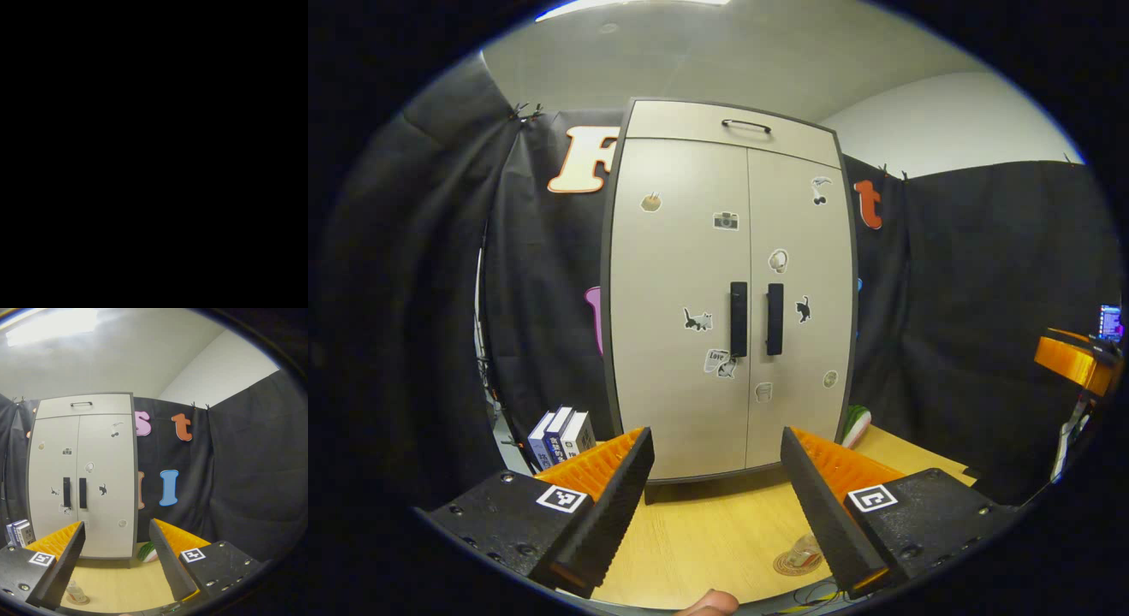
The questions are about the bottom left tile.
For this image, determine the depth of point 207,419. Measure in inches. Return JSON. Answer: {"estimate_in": 48.8}
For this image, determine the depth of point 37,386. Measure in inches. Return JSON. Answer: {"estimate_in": 56.8}
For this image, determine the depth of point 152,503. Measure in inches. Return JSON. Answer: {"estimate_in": 38.4}
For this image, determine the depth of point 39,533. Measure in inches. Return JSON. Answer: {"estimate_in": 14.5}
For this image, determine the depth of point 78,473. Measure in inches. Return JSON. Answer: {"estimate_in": 18.9}
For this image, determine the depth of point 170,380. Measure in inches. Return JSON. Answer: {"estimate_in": 88.5}
